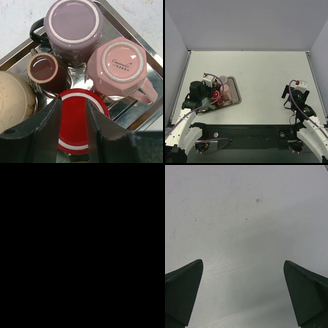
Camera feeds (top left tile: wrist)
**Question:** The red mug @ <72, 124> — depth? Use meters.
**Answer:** roughly 0.190m

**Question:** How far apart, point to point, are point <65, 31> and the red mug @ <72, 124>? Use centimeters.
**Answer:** roughly 12.1cm

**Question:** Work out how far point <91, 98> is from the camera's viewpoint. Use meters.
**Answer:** roughly 0.196m

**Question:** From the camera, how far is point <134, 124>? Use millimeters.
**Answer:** roughly 271mm

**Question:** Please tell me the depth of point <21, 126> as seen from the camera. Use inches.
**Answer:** roughly 3.2in

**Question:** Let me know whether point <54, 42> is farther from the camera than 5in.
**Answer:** yes

